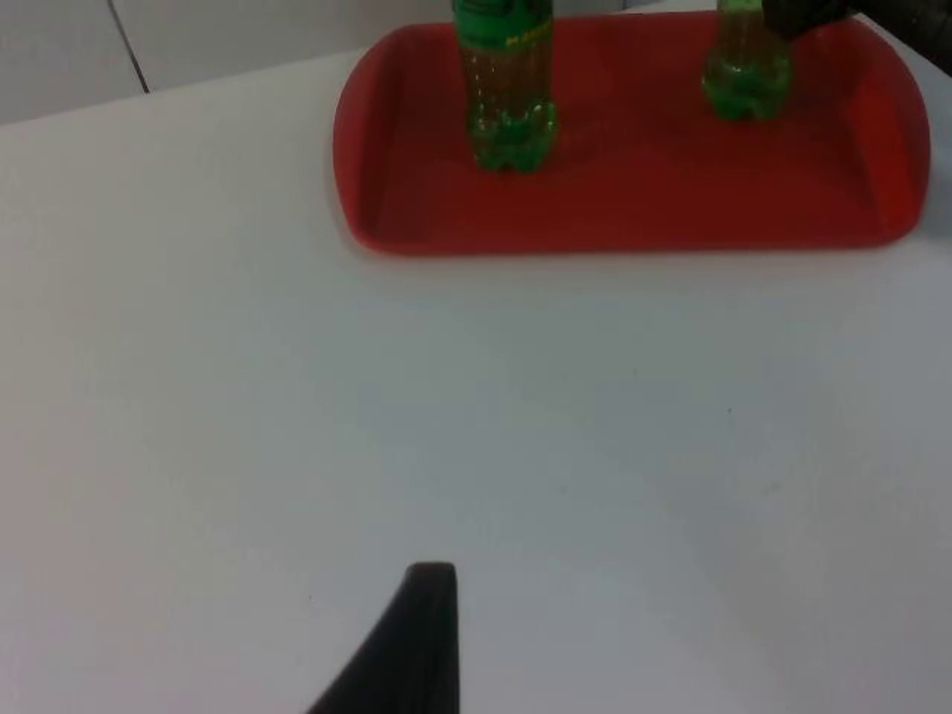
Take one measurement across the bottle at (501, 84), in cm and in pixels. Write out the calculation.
Actual size ≈ 5.4 cm
Edge pixels: (466, 86), (551, 83)
Size in the image = √((551 − 466)² + (86 − 83)²) = 85 px
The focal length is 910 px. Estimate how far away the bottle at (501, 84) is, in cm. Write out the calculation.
Distance = focal length × actual size / size in the image = 910 × 5.4 / 85 = 57.8 cm
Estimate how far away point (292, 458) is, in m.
0.484
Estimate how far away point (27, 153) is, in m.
0.679
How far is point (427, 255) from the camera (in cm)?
57.1
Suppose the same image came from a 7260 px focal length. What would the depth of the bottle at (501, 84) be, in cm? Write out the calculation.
Distance = focal length × actual size / size in the image = 7260 × 5.4 / 85 = 461.2 cm
